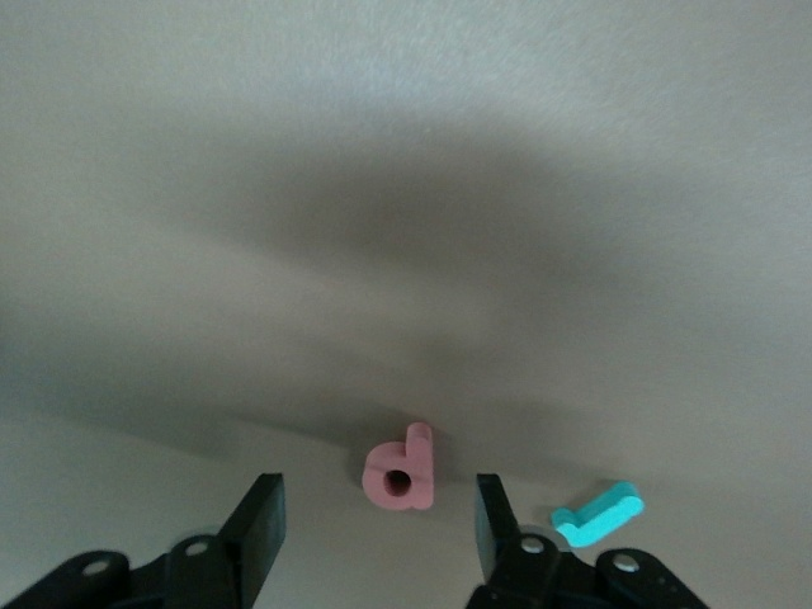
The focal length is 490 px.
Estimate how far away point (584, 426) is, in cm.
17.0
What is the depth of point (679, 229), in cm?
14.4
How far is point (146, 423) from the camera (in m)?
0.175
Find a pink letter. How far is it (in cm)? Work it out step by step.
Position in the image: (401, 468)
Edge pixels: (364, 468), (432, 466)
Size in pixels = sqrt((432 - 364)**2 + (468 - 466)**2) = 68 px
True size ~ 2.4 cm
Depth = focal length * true size / size in pixels = 490 * 2.4 / 68 = 17.3 cm
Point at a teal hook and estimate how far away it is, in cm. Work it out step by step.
Position in the image: (596, 515)
Edge pixels: (559, 533), (640, 497)
Size in pixels = sqrt((640 - 559)**2 + (533 - 497)**2) = 89 px
True size ~ 3.2 cm
Depth = focal length * true size / size in pixels = 490 * 3.2 / 89 = 17.6 cm
